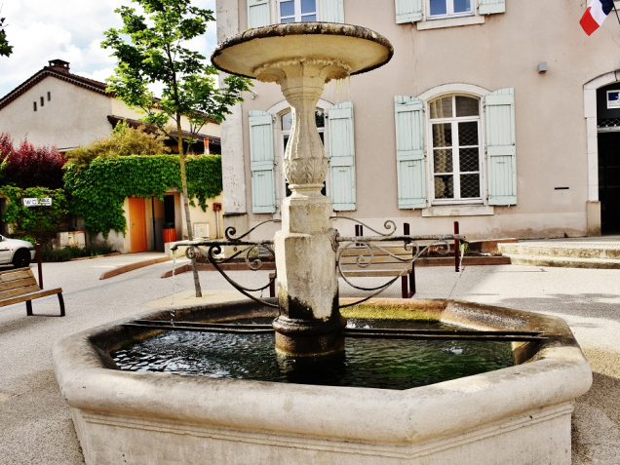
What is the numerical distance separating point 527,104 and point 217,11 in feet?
23.1

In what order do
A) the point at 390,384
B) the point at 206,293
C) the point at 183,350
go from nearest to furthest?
the point at 390,384 < the point at 183,350 < the point at 206,293

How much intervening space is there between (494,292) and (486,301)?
2.22 ft

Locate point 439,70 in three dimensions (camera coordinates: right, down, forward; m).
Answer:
(2.69, -3.38, 12.04)

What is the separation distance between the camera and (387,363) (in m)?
3.63

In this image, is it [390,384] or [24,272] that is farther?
[24,272]

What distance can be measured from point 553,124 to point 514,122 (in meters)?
0.77

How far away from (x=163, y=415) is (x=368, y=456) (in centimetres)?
88

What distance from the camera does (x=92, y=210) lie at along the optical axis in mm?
18113

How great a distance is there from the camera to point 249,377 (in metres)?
3.41

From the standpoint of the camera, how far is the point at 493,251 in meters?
10.9

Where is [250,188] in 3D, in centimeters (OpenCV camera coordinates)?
(-136, -100, 1312)

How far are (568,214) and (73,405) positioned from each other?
11015 mm

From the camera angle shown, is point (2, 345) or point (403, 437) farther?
point (2, 345)

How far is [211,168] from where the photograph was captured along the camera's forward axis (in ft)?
61.3

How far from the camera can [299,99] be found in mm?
3662

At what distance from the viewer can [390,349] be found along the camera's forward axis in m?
3.97

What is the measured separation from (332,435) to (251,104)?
11441 millimetres

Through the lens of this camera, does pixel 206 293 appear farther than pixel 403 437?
Yes

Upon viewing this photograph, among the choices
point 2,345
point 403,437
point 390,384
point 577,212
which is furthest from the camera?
point 577,212

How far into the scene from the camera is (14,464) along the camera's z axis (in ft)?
9.37

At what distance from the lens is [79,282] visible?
10.8 metres

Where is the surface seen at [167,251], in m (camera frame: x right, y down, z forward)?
(-4.27, 0.58, 17.24)
